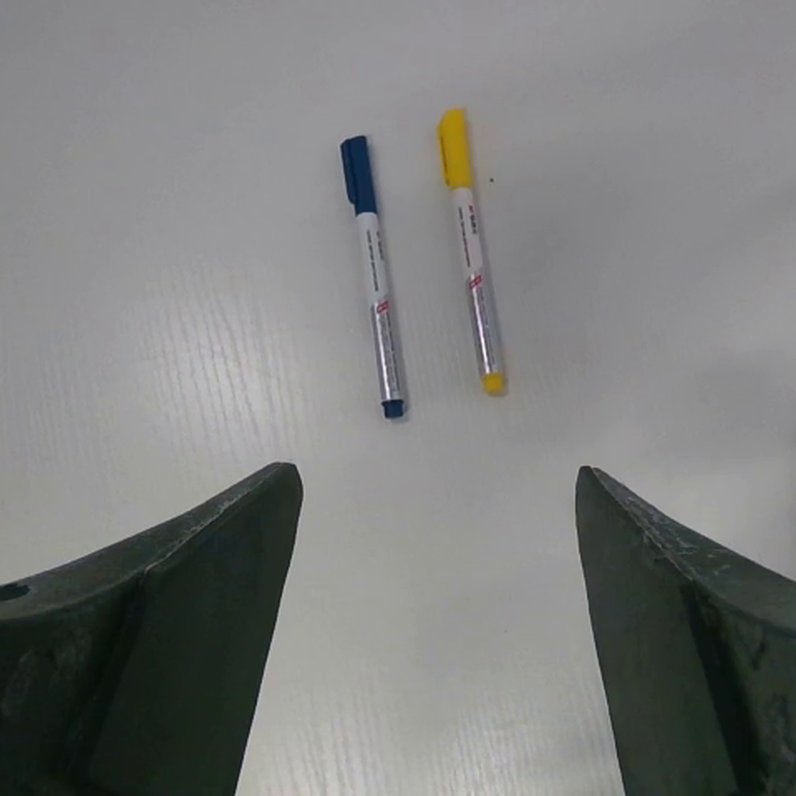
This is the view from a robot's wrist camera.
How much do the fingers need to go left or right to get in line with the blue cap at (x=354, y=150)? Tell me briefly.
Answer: Around 2.2 in to the left.
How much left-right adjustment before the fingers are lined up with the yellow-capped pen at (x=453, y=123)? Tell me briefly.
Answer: Best guess: 0.3 in to the left.
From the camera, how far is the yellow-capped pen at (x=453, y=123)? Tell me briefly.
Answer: It's about 12.5 in away.
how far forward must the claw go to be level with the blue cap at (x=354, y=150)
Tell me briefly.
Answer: 8.4 in.
